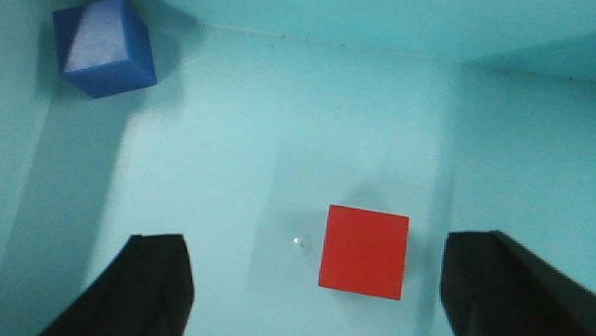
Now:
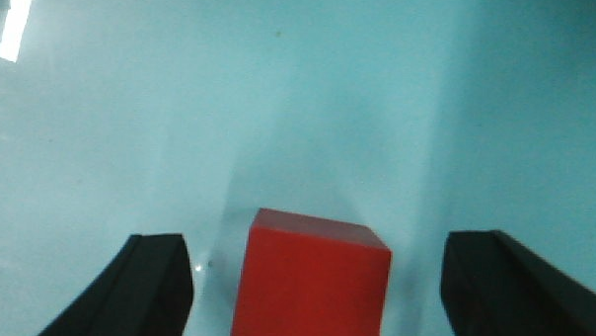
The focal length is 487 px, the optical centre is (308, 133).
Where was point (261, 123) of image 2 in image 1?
[330, 159]
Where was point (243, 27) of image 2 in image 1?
[317, 104]
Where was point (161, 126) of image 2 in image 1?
[271, 163]
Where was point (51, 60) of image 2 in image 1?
[211, 128]
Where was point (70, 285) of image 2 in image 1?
[219, 258]
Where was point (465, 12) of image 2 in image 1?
[451, 90]
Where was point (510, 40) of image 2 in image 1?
[481, 105]
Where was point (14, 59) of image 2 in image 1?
[190, 128]
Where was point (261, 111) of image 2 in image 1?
[330, 152]
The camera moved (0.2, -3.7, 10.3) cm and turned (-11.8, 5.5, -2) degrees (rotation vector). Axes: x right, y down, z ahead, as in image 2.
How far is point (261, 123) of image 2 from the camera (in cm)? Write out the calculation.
Match in image 1: (330, 159)
Lens distortion: small
With the camera's turn undone = (330, 159) rotated by (11.8, -5.5, 2) degrees = (284, 58)
Disparity in y = 58 - 123 = -65 px
Pixels from centre = 58 - 133 = -75 px
Depth = (focal length * move down - pixels from centre * move ahead) / disparity = (487 * (-3.7) - (-75) * 10.3) / (-65) = (-1801.9 - (-772.5)) / (-65) = -1029.4 / (-65) = 15.8 cm
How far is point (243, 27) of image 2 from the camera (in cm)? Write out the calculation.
Match in image 1: (317, 104)
Lens distortion: small
With the camera's turn undone = (317, 104) rotated by (11.8, -5.5, 2) degrees = (272, 0)
Disparity in x = 272 - 243 = 29 px
Pixels from centre = 272 - 308 = -36 px
Depth = (focal length * move right - pixels from centre * move ahead) / disparity = (487 * 0.2 - (-36) * 10.3) / 29 = (97.4 - (-370.8)) / 29 = 468.2 / 29 = 16.1 cm
